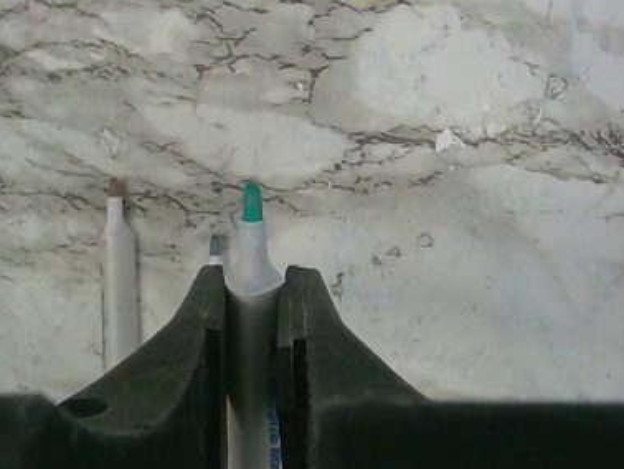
(1) Is it the point at (58, 126) or the point at (53, 426) that's farther from the camera?
Solution: point at (58, 126)
(2) In this picture, how far from the camera is the point at (468, 202)? Answer in m. Number only.
Solution: 0.240
(3) Estimate the distance between the camera and the point at (0, 170). Answer in m. Number only.
Solution: 0.238
(4) i need the depth for the point at (222, 175)
Answer in m. Number only.
Solution: 0.238
(5) Work out how far the point at (321, 256) is from the camera's viewpoint. Answer in m. Number only.
Solution: 0.243
(6) How far is the point at (415, 86) from where the picture was taken? Answer in m. Number only.
Solution: 0.234
